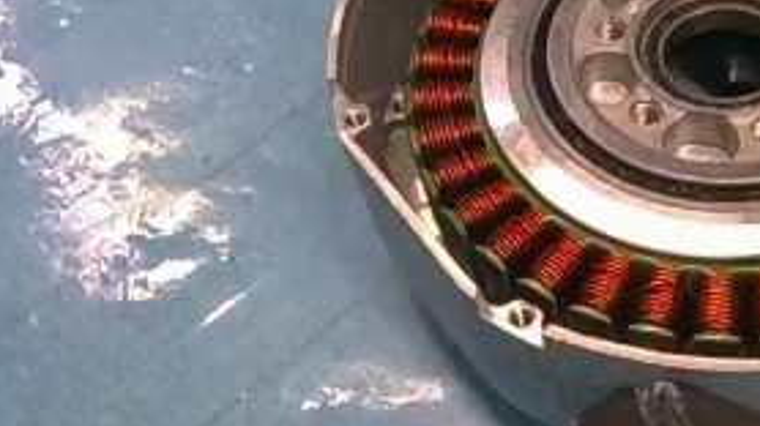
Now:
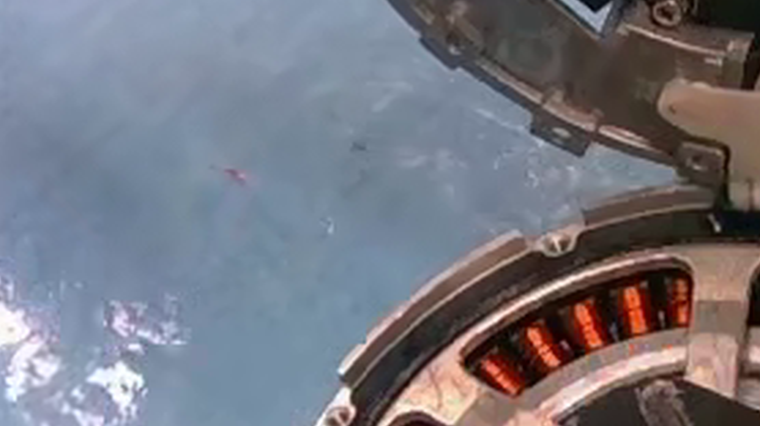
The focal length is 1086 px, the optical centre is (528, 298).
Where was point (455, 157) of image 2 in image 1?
out of view
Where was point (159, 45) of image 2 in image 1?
out of view
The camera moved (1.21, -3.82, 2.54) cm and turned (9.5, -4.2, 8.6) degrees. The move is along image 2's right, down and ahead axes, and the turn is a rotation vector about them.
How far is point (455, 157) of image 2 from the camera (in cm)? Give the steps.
Match in image 1: out of view, so can't triangulate
Depth ≈ 20.0 cm
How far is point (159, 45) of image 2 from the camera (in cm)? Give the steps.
Match in image 1: out of view, so can't triangulate
Depth ≈ 24.9 cm
